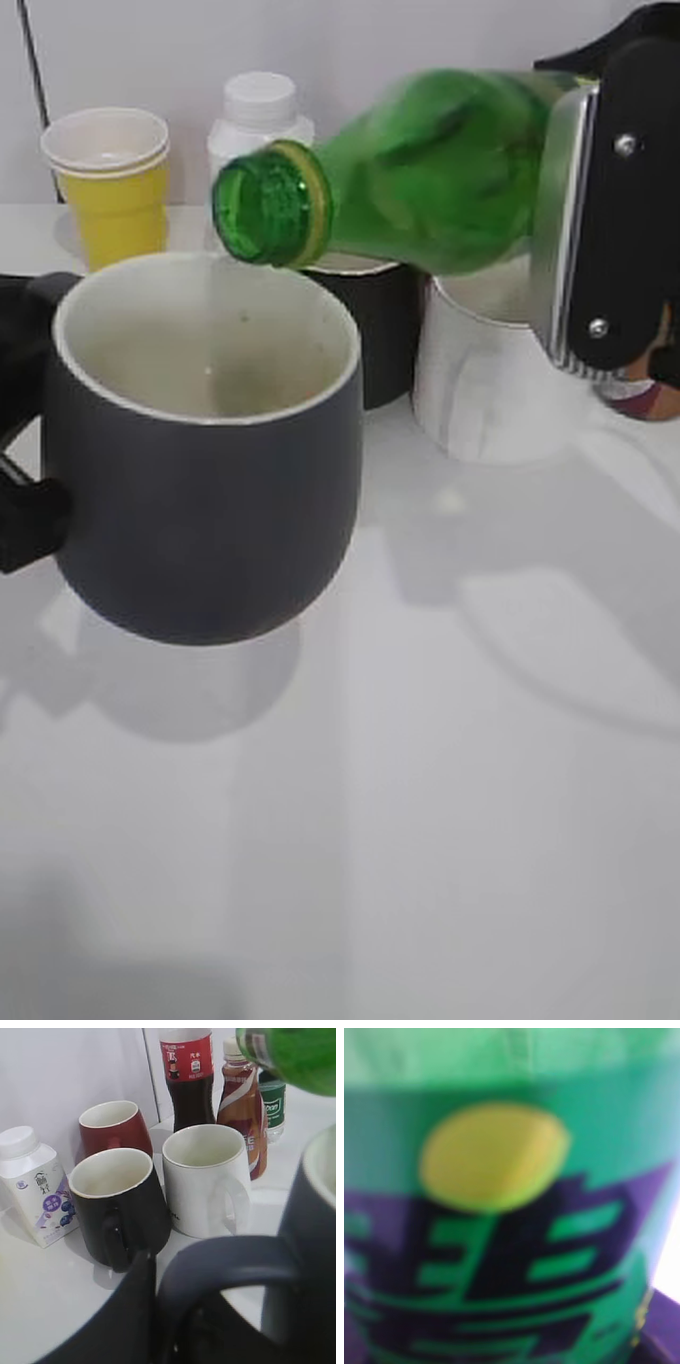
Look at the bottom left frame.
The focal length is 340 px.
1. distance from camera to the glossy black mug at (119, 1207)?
0.299 meters
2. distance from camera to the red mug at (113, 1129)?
0.416 meters
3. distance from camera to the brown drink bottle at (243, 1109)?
0.384 meters
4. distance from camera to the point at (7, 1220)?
0.436 meters
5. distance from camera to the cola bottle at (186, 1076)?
0.418 meters
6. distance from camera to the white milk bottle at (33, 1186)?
0.346 meters
